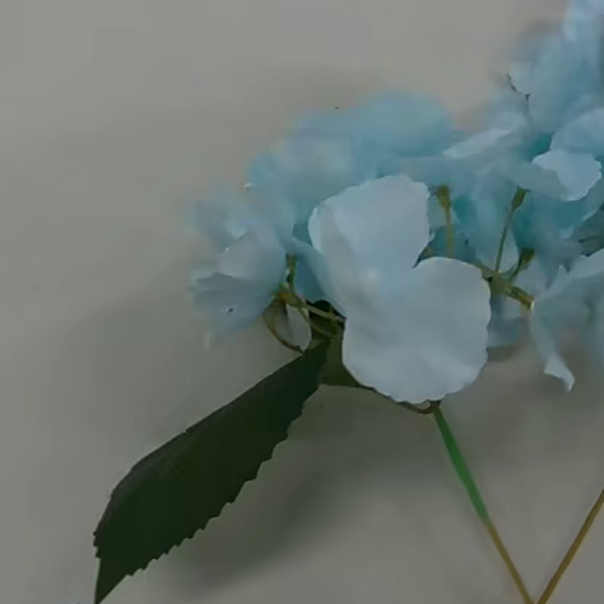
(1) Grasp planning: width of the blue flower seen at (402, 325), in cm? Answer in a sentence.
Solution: The true width of the blue flower seen at (402, 325) is 3.6 centimeters.
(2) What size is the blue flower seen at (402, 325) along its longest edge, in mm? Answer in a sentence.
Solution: The longest side of the blue flower seen at (402, 325) is approximately 60 millimeters.
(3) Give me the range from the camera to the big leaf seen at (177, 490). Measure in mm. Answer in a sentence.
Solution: The camera is separated from the big leaf seen at (177, 490) by 166 millimeters.
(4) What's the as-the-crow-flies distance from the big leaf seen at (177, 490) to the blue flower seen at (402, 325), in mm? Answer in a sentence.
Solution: The vector from the big leaf seen at (177, 490) to the blue flower seen at (402, 325) has a length of 82 millimeters.
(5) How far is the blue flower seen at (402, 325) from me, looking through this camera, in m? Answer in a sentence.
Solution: The distance from the camera to the blue flower seen at (402, 325) is 0.146 meters.
